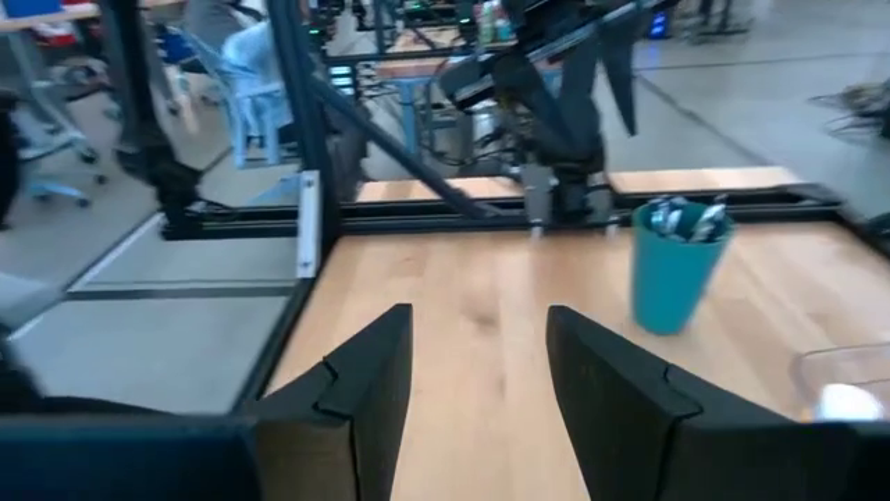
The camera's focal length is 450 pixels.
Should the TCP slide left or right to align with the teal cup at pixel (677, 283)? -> Should be right.
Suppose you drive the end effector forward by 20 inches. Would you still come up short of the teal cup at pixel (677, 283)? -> No
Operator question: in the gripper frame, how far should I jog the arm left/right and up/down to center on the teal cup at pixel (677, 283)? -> Shift 8.4 inches to the right and 5.0 inches down.
